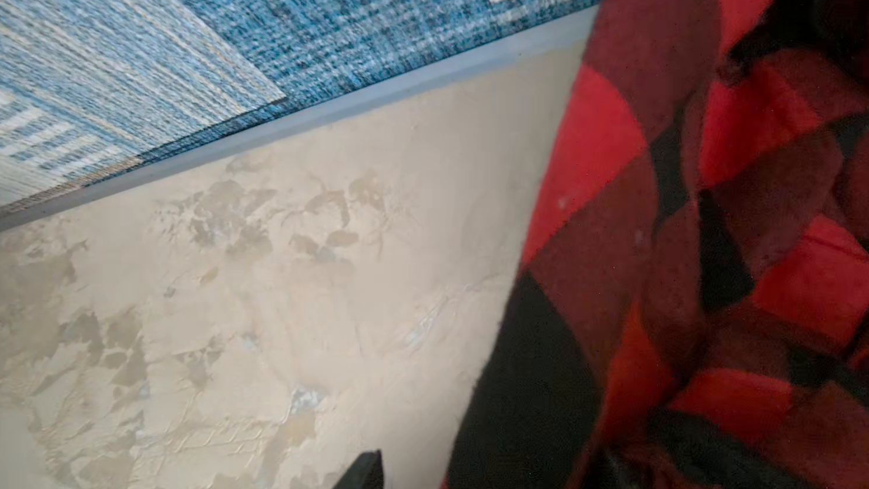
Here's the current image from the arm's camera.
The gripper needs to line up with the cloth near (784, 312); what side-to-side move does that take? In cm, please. 10 centimeters to the right to line up with the cloth near (784, 312).
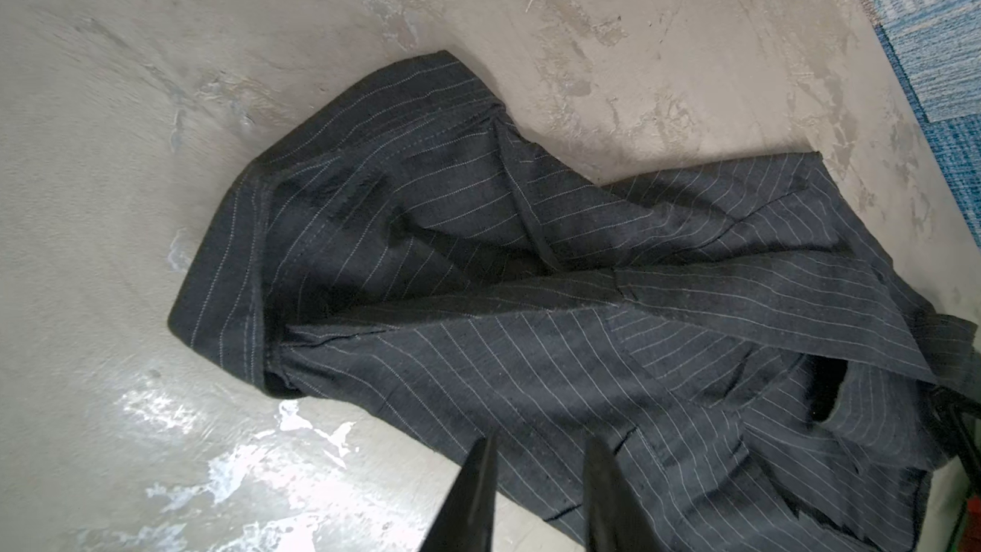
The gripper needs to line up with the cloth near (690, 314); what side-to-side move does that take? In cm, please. 9 centimeters to the right to line up with the cloth near (690, 314).
